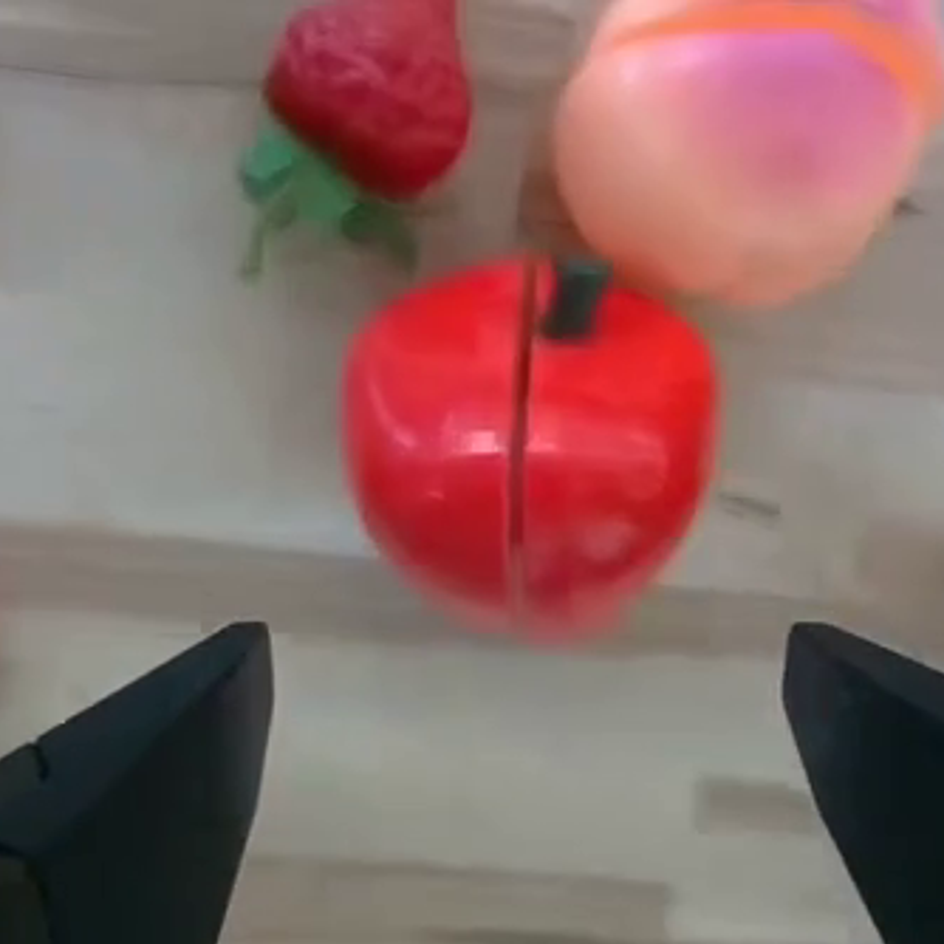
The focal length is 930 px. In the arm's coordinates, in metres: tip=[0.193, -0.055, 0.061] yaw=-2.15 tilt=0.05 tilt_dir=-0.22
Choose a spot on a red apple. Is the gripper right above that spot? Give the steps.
Red apple: pixel (529, 439)
Going straight down, the gripper lands at: (543, 574)
Gap right in the image ≈ -0.002 m
Gap up in the image ≈ 0.020 m
Image right, in the arm's axes = (cos(yaw), sin(yaw)) = (cos(-2.15), sin(-2.15)) = (-0.547, -0.837)
Image up, in the arm's axes = (-sin(yaw), cos(yaw)) = (0.837, -0.547)
Move = gap right * image right + gap up * image up = -0.002 * (-0.547, -0.837) + 0.020 * (0.837, -0.547) = (0.018, -0.009) m
Target = tip + move = (0.193, -0.055) + (0.018, -0.009) = (0.211, -0.064) m
Distance to move = sqrt(0.018^2 + (-0.009)^2) = 0.02012 m
Lined up (within 0.02 m)? 0.02012 >= 0.02, so no
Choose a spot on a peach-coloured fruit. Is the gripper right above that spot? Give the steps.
Peach-coloured fruit: pixel (750, 128)
Going straight down, the gripper lands at: (543, 574)
Gap right in the image ≈ 0.025 m
Gap up in the image ≈ 0.061 m
Image right, in the arm's axes = (cos(yaw), sin(yaw)) = (cos(-2.15), sin(-2.15)) = (-0.547, -0.837)
Image up, in the arm's axes = (-sin(yaw), cos(yaw)) = (0.837, -0.547)
Move = gap right * image right + gap up * image up = 0.025 * (-0.547, -0.837) + 0.061 * (0.837, -0.547) = (0.037, -0.054) m
Target = tip + move = (0.193, -0.055) + (0.037, -0.054) = (0.230, -0.109) m
Distance to move = sqrt(0.037^2 + (-0.054)^2) = 0.065 m
Lined up (within 0.02 m)? 0.065 >= 0.02, so no
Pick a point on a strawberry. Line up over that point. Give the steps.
Strawberry: pixel (368, 83)
Going straight down, the gripper lands at: (543, 574)
Gap right in the image ≈ -0.026 m
Gap up in the image ≈ 0.068 m
Image right, in the arm's axes = (cos(yaw), sin(yaw)) = (cos(-2.15), sin(-2.15)) = (-0.547, -0.837)
Image up, in the arm's axes = (-sin(yaw), cos(yaw)) = (0.837, -0.547)
Move = gap right * image right + gap up * image up = -0.026 * (-0.547, -0.837) + 0.068 * (0.837, -0.547) = (0.071, -0.015) m
Target = tip + move = (0.193, -0.055) + (0.071, -0.015) = (0.264, -0.070) m
Distance to move = sqrt(0.071^2 + (-0.015)^2) = 0.073 m
Already lined up (within 0.02 m)? 0.073 >= 0.02, so no
